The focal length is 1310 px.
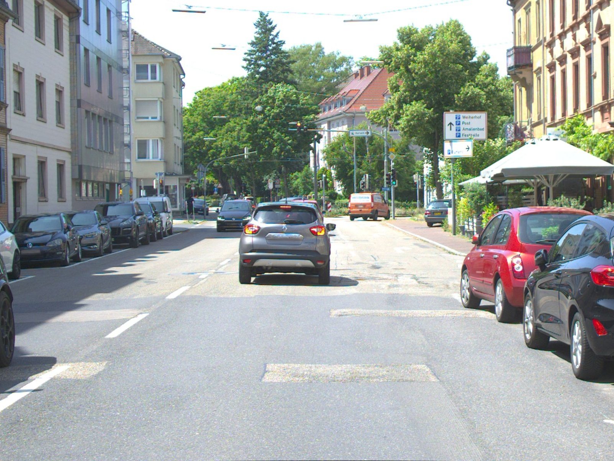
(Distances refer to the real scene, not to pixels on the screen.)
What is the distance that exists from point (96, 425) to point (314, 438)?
5.38 feet

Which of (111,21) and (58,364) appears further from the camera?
(111,21)

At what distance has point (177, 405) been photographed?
9980mm

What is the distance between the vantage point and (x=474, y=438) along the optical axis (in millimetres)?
8737

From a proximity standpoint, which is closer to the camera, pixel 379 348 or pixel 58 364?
pixel 58 364

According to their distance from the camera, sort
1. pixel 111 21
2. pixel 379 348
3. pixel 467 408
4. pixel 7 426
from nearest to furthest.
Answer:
pixel 7 426, pixel 467 408, pixel 379 348, pixel 111 21

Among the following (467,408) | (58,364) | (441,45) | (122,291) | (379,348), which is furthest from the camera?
(441,45)

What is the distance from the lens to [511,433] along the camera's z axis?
885 cm

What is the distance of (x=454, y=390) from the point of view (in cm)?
1088

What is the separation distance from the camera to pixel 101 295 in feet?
73.9

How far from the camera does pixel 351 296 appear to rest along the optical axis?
21.8 meters

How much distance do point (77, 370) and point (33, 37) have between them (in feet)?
120

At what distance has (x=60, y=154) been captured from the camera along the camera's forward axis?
51.7m

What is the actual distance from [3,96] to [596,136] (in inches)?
783

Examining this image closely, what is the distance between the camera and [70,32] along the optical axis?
5529 cm

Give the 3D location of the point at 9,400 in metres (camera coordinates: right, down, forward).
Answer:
(-2.30, 1.31, 10.20)

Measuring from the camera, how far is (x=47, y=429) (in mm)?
8963

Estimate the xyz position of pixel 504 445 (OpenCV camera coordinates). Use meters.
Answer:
(1.27, 1.37, 8.45)

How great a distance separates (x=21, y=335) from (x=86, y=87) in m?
45.2

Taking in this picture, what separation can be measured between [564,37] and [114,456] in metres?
47.4

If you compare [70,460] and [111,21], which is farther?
[111,21]

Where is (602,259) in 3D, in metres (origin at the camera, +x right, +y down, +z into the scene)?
(2.56, 0.25, 11.36)

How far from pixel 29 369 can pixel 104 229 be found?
2833 cm
